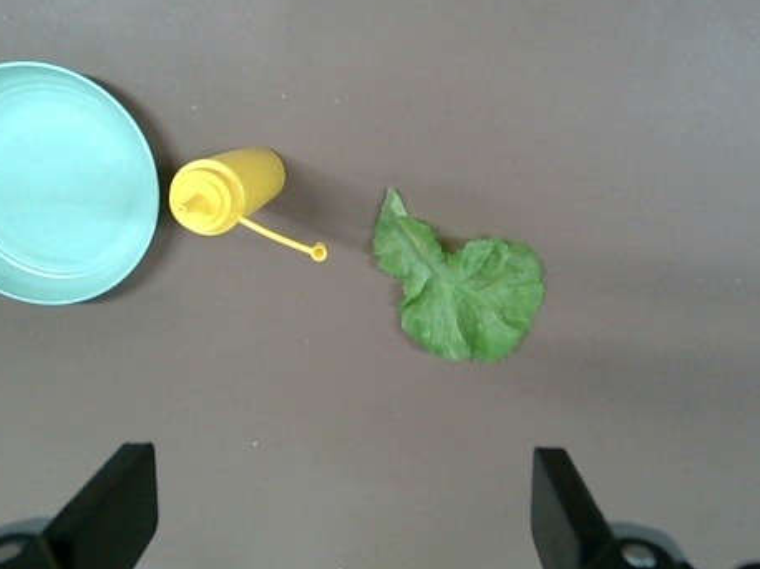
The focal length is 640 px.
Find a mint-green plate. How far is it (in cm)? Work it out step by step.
Pixel: (38, 181)
Edge pixels: (38, 63), (38, 304)
Span in the image = 304 − 63 = 241 px
Real span ≈ 19.9 cm
Depth = focal length × real span / span in the image = 640 × 19.9 / 241 = 52.8 cm
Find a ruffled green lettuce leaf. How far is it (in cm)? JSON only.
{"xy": [462, 294], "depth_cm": 54.0}
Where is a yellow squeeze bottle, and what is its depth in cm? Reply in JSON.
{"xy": [229, 188], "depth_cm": 39.2}
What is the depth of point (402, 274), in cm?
54.0
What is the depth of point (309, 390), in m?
0.574
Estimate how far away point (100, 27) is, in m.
0.515
